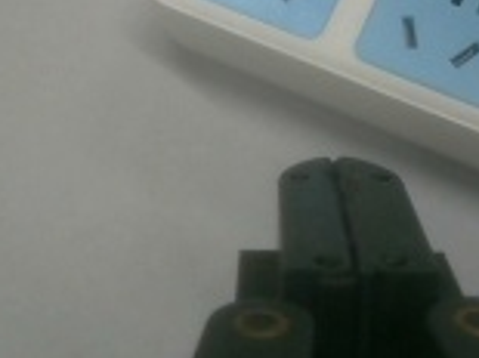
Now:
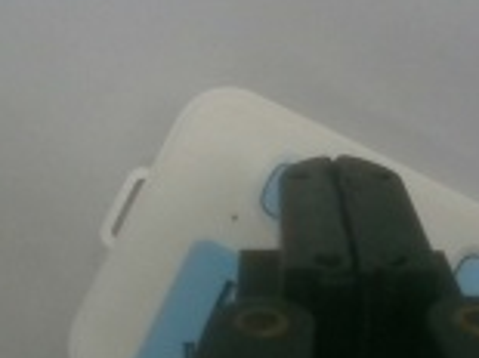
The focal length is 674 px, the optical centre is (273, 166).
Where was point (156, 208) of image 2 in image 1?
out of view
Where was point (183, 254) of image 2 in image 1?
out of view
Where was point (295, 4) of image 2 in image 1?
out of view
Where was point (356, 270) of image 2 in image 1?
on the gripper
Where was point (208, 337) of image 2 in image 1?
on the gripper
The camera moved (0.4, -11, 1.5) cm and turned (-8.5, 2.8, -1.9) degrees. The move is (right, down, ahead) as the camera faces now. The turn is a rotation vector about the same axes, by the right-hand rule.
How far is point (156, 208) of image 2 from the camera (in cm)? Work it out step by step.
In image 1: out of view, so can't triangulate
Depth ≈ 14.0 cm
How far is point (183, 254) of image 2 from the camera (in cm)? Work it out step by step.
In image 1: out of view, so can't triangulate
Depth ≈ 13.9 cm
